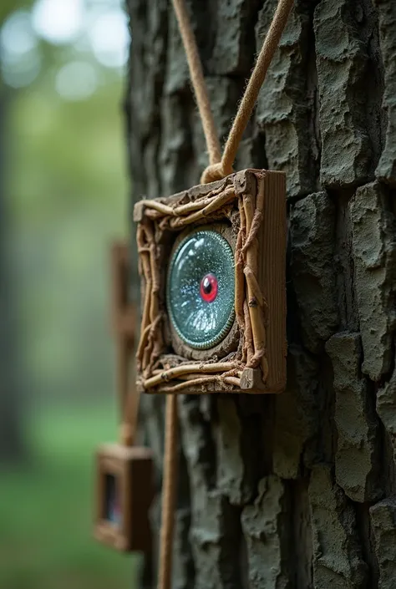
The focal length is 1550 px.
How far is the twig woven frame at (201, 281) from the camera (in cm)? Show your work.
Endpoints: (236, 172), (234, 393)
Physical size ≈ 11.1 cm
Apparent size = √((236 - 234)² + (393 - 172)²) = 221 px
Distance from the camera = focal length × physical size / apparent size = 1550 × 11.1 / 221 = 77.9 cm
